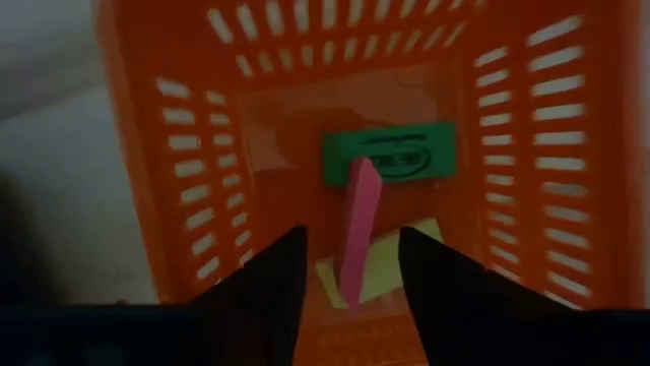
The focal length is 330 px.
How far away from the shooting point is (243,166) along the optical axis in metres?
0.121

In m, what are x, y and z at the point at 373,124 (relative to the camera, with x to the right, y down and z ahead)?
(0.018, -0.024, 0.126)

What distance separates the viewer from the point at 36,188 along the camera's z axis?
0.128 meters

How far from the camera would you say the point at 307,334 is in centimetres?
13.8

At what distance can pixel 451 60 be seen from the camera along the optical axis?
12.4 cm

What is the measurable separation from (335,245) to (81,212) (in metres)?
0.102

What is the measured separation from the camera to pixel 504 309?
0.056m

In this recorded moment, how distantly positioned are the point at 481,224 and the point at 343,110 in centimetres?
7.2

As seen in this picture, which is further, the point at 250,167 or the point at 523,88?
the point at 250,167

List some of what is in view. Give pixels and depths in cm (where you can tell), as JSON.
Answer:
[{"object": "green eraser", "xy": [389, 154], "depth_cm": 12.0}, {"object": "pink eraser", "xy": [356, 229]}, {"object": "orange bin", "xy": [528, 153]}]

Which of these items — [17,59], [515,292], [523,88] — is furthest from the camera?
[17,59]

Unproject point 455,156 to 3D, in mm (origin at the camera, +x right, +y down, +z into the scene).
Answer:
(50, -12, 128)

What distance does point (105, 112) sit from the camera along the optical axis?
0.410 ft

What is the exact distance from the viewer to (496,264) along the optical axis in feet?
0.416

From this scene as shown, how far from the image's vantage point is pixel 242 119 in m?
0.123

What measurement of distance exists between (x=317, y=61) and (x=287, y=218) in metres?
0.059

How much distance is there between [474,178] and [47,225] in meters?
0.172

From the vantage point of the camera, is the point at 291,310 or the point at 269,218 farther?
the point at 269,218
